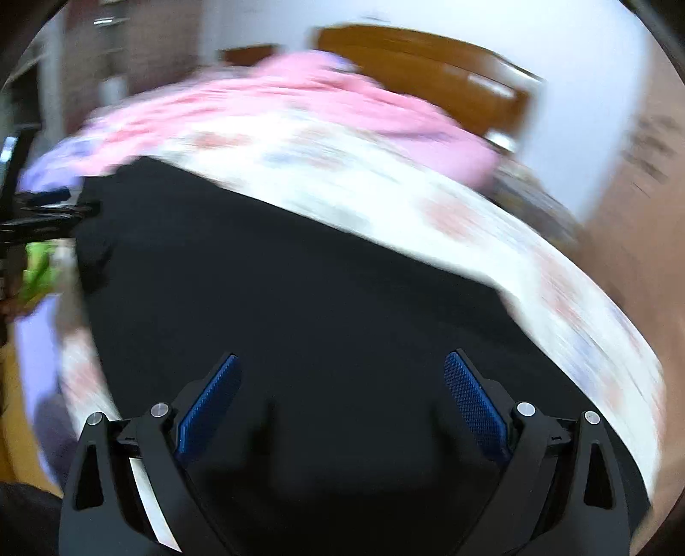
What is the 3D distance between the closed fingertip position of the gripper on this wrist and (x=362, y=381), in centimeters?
5.4

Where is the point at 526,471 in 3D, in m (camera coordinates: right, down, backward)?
(0.043, 0.045, -0.039)

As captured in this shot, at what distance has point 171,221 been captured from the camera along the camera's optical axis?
24.9cm

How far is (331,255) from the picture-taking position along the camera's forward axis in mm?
242

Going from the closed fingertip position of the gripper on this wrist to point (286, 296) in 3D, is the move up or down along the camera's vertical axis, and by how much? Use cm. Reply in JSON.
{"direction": "up", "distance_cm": 2.6}

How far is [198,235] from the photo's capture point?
0.801 feet

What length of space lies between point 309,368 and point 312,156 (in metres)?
0.34

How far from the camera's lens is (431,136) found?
95.2cm

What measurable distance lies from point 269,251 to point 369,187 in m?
0.18

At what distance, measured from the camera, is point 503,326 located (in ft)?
0.60

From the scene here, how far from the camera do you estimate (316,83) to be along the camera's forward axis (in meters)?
1.02

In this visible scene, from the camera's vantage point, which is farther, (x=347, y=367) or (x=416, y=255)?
(x=416, y=255)

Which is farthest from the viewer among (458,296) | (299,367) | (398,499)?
(458,296)

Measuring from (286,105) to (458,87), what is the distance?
1.09m

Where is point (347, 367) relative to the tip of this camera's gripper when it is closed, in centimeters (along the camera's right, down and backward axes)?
(0.1, 2.2, -4.9)

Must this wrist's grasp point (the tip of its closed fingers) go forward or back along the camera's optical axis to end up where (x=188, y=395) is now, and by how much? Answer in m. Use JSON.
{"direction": "back", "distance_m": 0.056}

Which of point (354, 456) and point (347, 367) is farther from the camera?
point (347, 367)

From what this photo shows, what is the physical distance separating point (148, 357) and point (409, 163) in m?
0.46

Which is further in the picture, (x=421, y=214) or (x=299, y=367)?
(x=421, y=214)

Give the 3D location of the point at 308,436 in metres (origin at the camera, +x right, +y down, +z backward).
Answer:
(-0.023, 0.096, -0.145)

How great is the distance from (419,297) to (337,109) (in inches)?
35.19

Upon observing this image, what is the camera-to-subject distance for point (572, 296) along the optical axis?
10.23 inches

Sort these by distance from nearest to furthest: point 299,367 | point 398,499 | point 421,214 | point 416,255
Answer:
point 398,499, point 299,367, point 416,255, point 421,214

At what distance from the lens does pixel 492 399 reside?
0.07 meters

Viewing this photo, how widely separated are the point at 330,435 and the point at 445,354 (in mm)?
104

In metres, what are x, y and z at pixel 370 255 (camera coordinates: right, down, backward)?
(0.022, -0.026, -0.236)

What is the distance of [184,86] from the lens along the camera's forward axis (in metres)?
1.92
